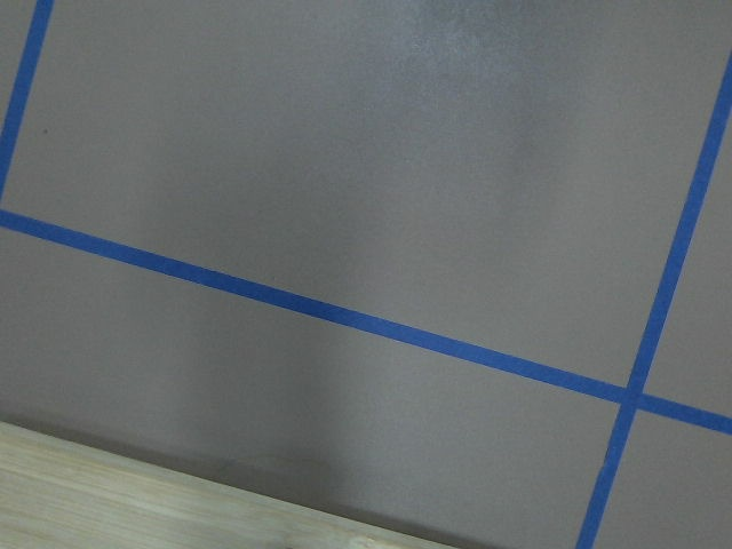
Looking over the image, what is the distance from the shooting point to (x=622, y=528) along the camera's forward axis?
0.32m

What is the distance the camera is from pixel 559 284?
1.028 ft

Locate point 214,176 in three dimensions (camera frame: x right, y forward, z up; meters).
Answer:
(-0.090, 0.312, 0.057)

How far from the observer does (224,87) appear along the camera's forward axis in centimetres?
31.0

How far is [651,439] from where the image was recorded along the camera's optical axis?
317mm

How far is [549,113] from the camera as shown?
30.9 cm

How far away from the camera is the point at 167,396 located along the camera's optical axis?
317 mm

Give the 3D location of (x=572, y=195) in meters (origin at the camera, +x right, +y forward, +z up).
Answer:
(0.121, 0.311, 0.046)

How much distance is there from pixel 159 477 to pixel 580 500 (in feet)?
0.82

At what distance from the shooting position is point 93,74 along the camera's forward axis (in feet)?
1.02

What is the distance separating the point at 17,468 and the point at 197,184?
19.3 cm

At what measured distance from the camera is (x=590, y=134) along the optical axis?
0.31 metres

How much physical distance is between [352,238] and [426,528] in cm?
18.1

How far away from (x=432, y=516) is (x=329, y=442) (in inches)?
3.03

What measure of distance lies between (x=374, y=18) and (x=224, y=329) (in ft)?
0.67

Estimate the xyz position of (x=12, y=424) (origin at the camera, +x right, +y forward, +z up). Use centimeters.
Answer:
(-21.3, 31.5, -9.1)

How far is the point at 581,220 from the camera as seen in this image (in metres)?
0.31

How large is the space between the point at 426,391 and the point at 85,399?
20.5 centimetres
